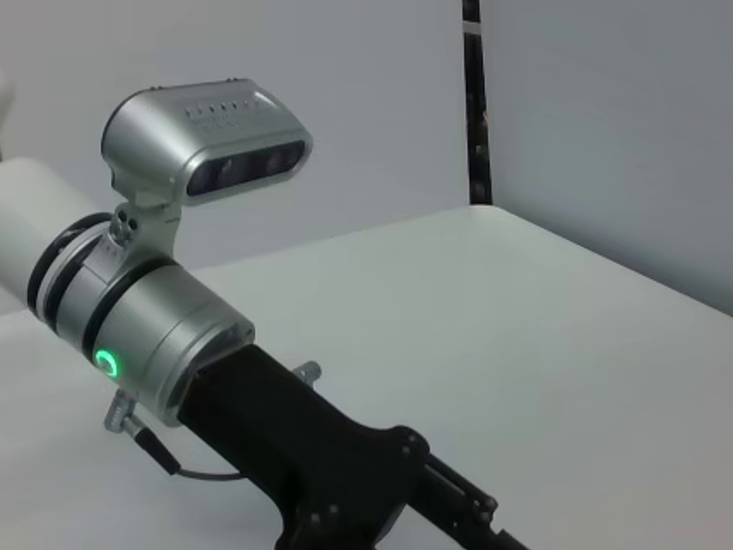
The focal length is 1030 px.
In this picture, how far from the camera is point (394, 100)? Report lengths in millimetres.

I'd estimate 906 mm.

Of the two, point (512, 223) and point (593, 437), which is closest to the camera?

Point (593, 437), it seems.

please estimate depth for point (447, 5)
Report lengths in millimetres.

Roughly 896 mm.

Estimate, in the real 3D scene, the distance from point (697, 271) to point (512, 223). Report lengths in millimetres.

About 209 mm, straight-line.

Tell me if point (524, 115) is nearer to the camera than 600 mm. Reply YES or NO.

NO

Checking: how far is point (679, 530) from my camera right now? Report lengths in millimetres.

Its depth is about 500 mm.

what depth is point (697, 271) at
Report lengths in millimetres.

I'd estimate 753 mm.

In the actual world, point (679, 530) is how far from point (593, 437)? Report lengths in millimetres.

Best guess: 92 mm.

